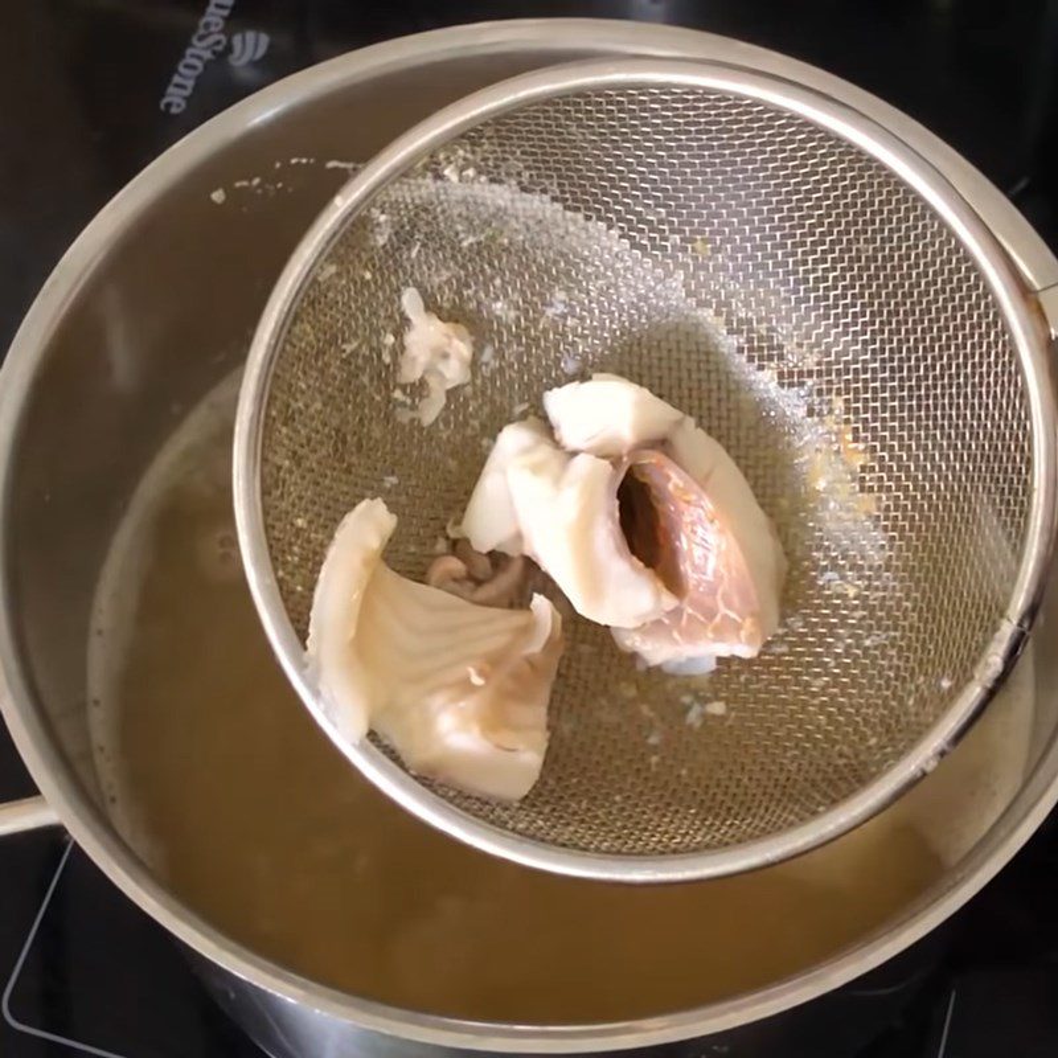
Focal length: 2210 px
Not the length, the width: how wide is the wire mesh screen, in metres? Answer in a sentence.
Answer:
The width of the wire mesh screen is 0.174 m.
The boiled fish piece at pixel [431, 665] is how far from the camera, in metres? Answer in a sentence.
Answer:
From the lens, the boiled fish piece at pixel [431, 665] is about 0.477 m away.
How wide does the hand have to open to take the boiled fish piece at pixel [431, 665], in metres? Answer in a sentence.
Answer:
Edge to edge, the boiled fish piece at pixel [431, 665] spans 0.049 m.
